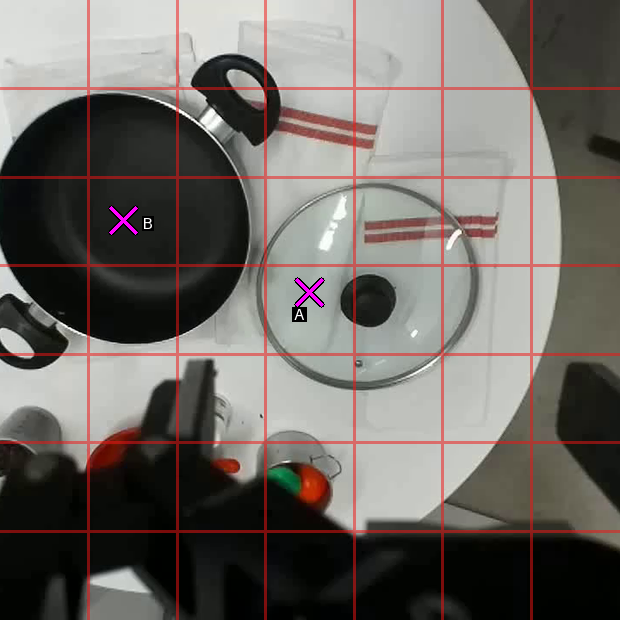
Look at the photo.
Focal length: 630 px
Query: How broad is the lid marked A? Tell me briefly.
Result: 9.8 inches
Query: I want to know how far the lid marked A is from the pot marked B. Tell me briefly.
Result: Somewhere around 8.8 inches.
